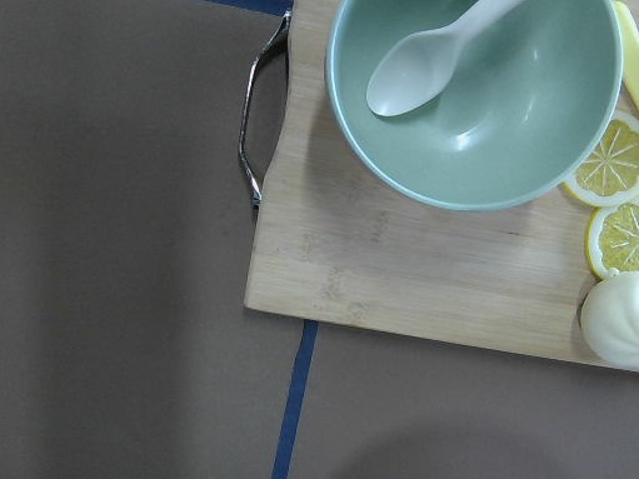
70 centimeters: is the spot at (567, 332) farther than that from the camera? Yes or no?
no
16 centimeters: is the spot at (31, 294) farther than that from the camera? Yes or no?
yes
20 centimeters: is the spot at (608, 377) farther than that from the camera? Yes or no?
yes
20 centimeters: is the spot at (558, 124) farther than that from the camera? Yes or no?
yes
